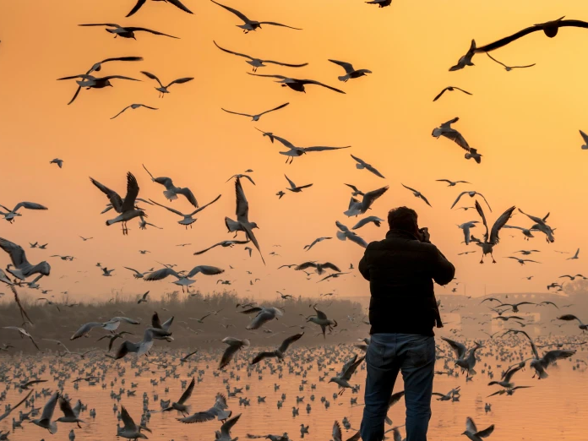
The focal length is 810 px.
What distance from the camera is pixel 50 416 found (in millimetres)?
12154

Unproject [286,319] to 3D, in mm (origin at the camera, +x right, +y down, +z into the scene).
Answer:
(-527, 7305, 59357)

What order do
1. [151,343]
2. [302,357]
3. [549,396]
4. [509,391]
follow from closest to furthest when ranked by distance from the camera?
[151,343] → [509,391] → [549,396] → [302,357]

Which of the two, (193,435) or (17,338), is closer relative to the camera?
(193,435)

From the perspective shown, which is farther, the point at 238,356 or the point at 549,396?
the point at 238,356

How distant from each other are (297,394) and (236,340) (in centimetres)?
1625

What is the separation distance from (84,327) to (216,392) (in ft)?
52.9

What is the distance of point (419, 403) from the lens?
7.43 m

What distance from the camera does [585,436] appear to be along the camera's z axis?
69.8 feet

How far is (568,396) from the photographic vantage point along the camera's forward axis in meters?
29.0

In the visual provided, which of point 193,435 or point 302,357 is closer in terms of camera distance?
point 193,435

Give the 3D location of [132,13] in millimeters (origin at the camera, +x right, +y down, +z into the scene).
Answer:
(-1906, -2444, 9536)

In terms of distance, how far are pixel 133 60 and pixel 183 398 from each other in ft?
16.9

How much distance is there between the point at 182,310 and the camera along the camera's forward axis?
56429 millimetres

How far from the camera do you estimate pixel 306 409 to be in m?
23.4

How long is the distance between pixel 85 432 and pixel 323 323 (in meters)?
9.90

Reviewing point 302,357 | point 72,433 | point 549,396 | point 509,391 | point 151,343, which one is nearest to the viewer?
point 151,343

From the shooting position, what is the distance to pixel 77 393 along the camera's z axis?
27.0 meters

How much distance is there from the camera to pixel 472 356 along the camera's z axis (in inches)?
510

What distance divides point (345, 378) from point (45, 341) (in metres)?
34.8

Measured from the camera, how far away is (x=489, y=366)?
1463 inches

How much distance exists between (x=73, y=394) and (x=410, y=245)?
21498 millimetres

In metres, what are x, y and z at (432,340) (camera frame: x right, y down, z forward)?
(1.28, 1.12, 7.47)
